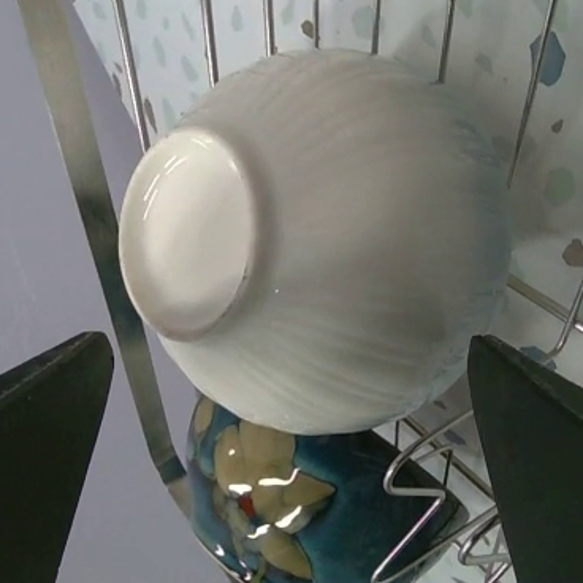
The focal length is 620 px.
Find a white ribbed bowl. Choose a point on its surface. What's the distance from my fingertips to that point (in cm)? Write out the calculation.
Where the fingertips would meet: pixel (289, 343), depth: about 14.8 cm
White ribbed bowl: pixel (316, 235), depth: about 13.9 cm
Ahead = object depth - fingertip depth = 13.9 - 14.8 = -0.9 cm
Right of the fingertips: about 0.6 cm
Down from the fingertips: about -2.6 cm
Distance = sqrt(ahead^2 + right^2 + down^2) = sqrt((-0.9)^2 + 0.6^2 + (-2.6)^2) = 2.8 cm
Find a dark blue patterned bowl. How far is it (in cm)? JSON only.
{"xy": [293, 512], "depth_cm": 20.6}
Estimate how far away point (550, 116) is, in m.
0.190
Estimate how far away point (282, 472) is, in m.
0.208
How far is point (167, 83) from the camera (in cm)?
40.3
